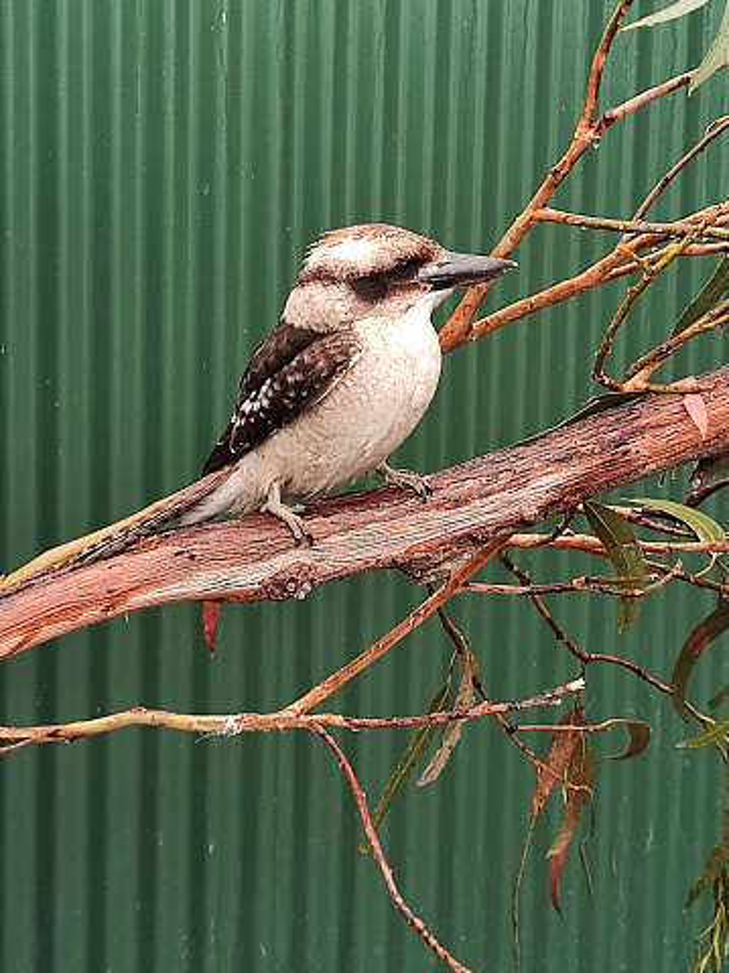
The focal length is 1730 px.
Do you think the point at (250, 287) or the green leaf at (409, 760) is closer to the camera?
The green leaf at (409, 760)
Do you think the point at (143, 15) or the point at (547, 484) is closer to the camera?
The point at (547, 484)
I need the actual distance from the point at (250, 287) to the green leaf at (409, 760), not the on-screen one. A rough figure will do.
0.4 m
